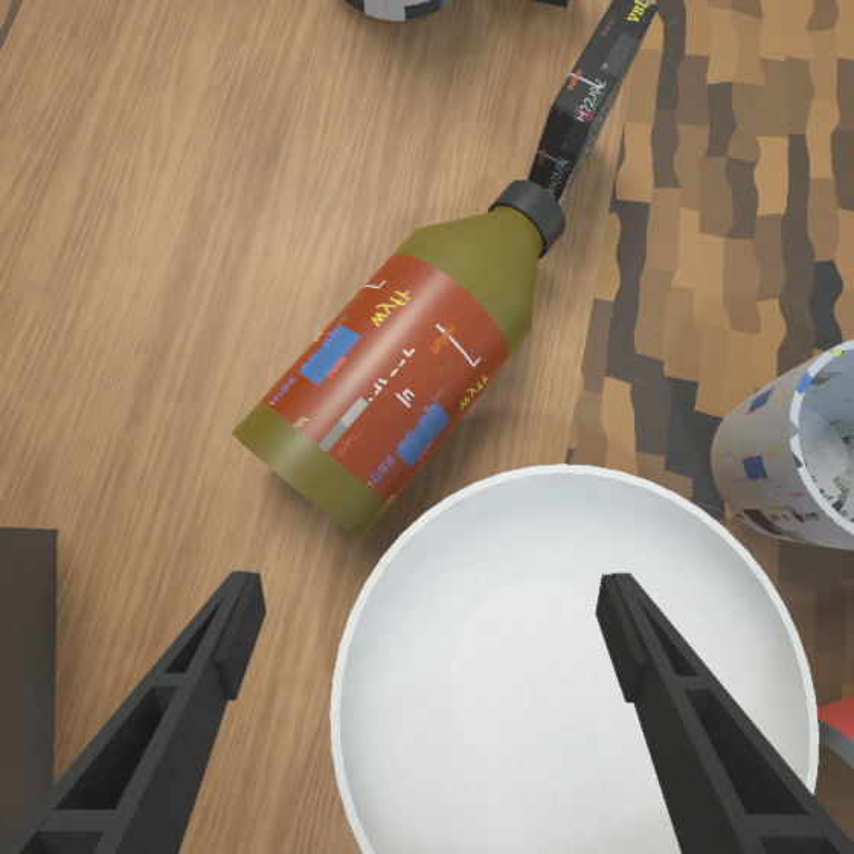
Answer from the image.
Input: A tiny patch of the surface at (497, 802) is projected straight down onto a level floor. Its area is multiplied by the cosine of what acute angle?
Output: 24 deg
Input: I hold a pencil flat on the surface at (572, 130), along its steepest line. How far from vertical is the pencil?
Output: 0 deg
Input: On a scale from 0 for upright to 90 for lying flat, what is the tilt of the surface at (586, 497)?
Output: 35 deg
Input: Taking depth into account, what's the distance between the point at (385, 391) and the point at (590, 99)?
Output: 12 cm
